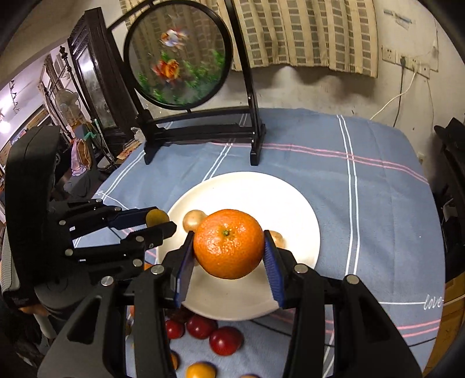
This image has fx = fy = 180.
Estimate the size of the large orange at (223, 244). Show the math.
Actual size ≈ 4.3 cm
Opposite edges: (193, 244), (264, 244)
Size in pixels = 264 - 193 = 71 px
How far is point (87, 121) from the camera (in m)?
1.42
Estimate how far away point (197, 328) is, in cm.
17.4
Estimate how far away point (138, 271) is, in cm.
9.4
